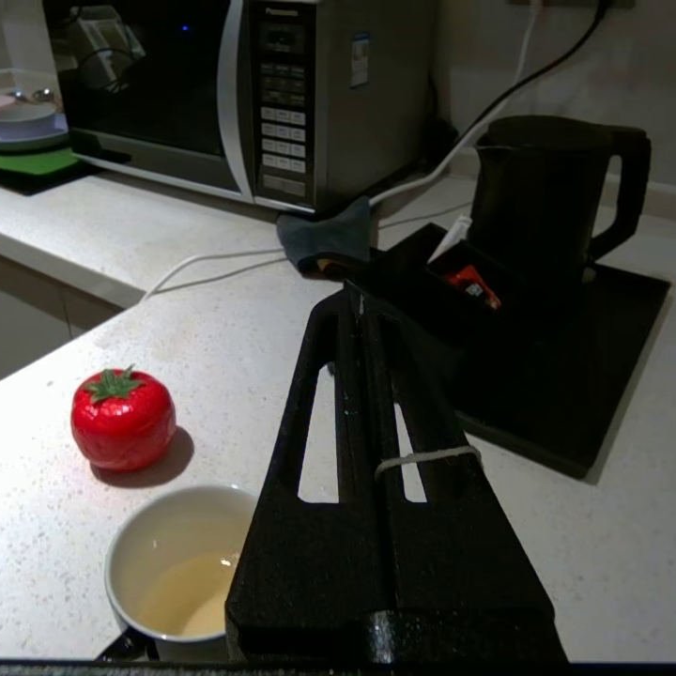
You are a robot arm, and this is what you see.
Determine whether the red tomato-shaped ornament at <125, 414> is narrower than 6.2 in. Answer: yes
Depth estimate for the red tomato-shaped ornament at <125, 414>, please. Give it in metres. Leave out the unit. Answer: 0.437
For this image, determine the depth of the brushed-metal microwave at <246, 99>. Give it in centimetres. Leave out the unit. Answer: 74.7
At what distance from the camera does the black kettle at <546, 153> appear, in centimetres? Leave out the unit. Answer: 55.2
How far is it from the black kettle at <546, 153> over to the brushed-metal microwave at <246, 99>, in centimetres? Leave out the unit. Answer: 37.4
